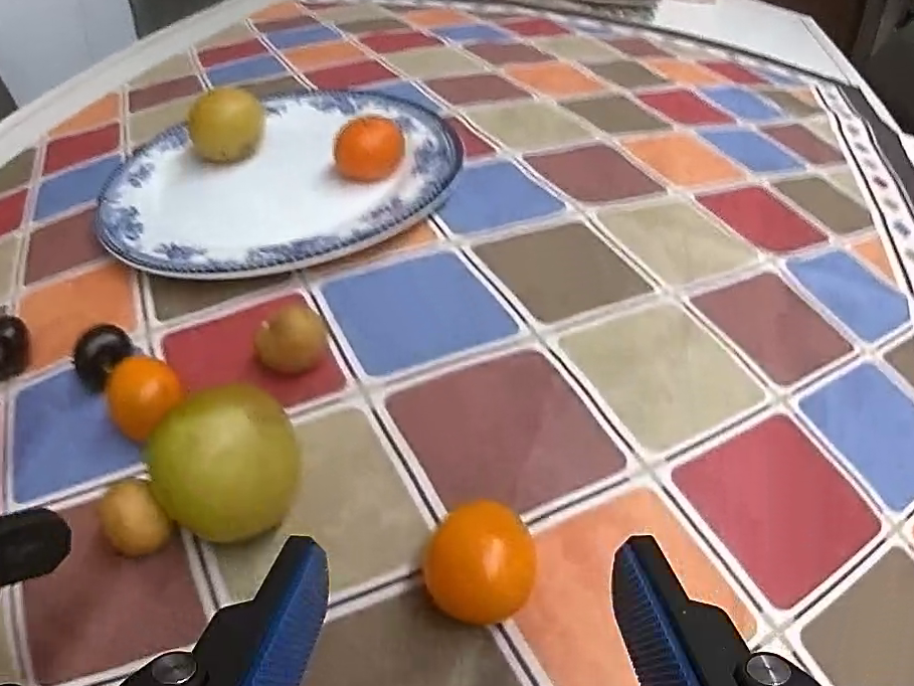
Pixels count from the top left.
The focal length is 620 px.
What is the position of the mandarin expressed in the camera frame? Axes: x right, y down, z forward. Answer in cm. 0.2, 4.7, 16.0
